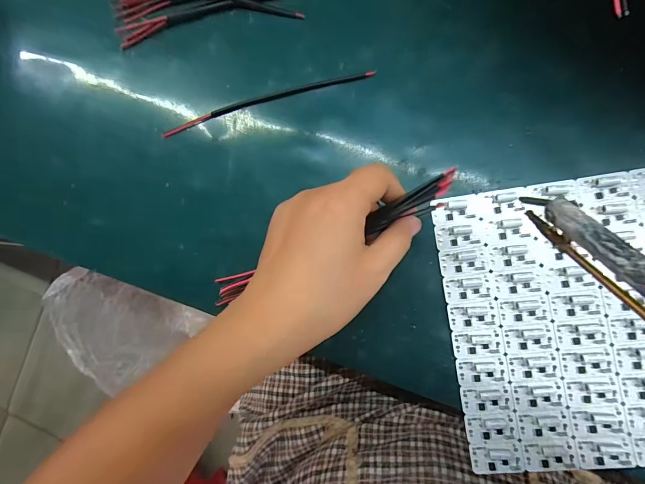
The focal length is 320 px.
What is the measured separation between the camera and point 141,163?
0.293 metres

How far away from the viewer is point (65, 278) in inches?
17.13

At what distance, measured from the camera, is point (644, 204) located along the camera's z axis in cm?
21.6

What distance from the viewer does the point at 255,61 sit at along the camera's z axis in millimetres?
285

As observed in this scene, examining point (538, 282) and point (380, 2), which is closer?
point (538, 282)

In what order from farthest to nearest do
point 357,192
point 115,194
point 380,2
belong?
point 115,194
point 380,2
point 357,192

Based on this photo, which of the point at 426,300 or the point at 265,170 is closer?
the point at 426,300

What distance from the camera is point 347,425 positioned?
0.320 meters

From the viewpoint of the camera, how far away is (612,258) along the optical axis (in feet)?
0.435

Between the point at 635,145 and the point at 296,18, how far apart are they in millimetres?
285

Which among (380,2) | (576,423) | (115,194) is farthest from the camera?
(115,194)

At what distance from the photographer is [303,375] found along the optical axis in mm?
345

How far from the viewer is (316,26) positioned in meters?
0.276

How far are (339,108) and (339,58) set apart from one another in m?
0.043

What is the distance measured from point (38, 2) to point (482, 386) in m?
0.730

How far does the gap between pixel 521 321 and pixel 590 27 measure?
22.7 cm

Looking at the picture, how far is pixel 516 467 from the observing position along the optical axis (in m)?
0.219

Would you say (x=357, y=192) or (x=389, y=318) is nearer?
(x=357, y=192)

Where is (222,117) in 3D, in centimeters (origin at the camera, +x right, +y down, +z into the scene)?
(-8.6, -10.8, 28.4)

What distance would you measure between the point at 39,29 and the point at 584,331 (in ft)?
2.464

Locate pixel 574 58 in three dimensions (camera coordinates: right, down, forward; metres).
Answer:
(0.191, -0.139, 0.235)

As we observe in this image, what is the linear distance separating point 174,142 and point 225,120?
5.1 centimetres

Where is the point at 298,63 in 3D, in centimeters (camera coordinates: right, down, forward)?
(-2.0, -15.2, 27.6)
